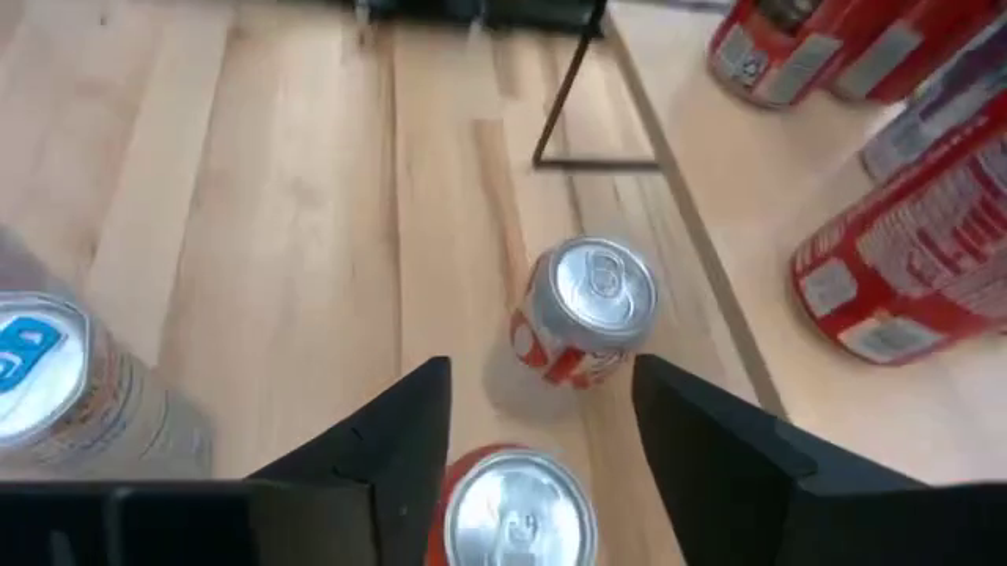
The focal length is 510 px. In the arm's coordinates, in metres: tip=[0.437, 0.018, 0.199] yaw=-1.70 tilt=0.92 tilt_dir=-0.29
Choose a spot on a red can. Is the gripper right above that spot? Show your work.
Red can: pixel (516, 507)
Where the gripper would land: (477, 460)
Gap right in the image ≈ 0.014 m
Gap up in the image ≈ -0.015 m
Image right, in the arm's axes = (cos(yaw), sin(yaw)) = (cos(-1.70), sin(-1.70)) = (-0.129, -0.992)
Image up, in the arm's axes = (-sin(yaw), cos(yaw)) = (0.992, -0.129)
Move = gap right × image right + gap up × image up = 0.014 × (-0.129, -0.992) + (-0.015) × (0.992, -0.129) = (-0.017, -0.012) m
Target = tip + move = (0.437, 0.018) + (-0.017, -0.012) = (0.420, 0.006) m
Length of the move = √((-0.017)² + (-0.012)²) = 0.021 m
Lined up (within 0.02 m)? 0.021 ≥ 0.02, so no
